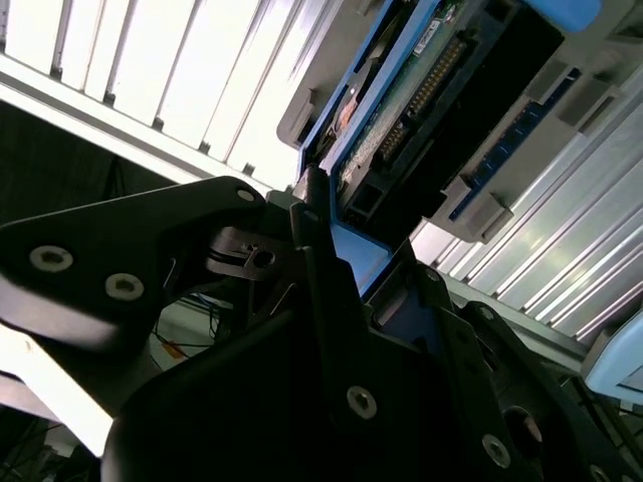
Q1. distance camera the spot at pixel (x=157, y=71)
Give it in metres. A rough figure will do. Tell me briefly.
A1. The spot at pixel (x=157, y=71) sits about 0.30 meters away.

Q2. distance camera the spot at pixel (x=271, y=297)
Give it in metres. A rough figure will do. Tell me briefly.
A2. The spot at pixel (x=271, y=297) sits about 0.11 meters away.

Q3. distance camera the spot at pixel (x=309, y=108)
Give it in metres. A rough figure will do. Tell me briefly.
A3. The spot at pixel (x=309, y=108) sits about 0.30 meters away.

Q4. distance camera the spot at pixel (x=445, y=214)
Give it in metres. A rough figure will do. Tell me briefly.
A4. The spot at pixel (x=445, y=214) sits about 0.32 meters away.

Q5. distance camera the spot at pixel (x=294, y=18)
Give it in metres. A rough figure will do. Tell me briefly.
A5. The spot at pixel (x=294, y=18) sits about 0.28 meters away.

